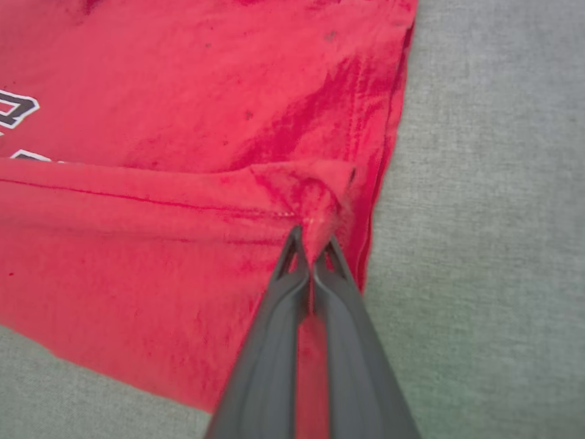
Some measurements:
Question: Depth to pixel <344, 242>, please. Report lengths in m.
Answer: Depth: 0.116 metres.

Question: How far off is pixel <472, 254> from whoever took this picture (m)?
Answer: Pixel <472, 254> sits about 0.114 metres away.

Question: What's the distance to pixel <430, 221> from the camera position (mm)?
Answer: Roughly 121 millimetres from the viewpoint.

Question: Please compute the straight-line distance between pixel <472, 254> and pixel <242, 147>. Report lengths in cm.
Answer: It comes to 11.2 centimetres.

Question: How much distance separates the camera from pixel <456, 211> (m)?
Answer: It's about 0.120 metres away.

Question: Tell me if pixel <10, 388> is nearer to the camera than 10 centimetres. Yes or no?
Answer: No

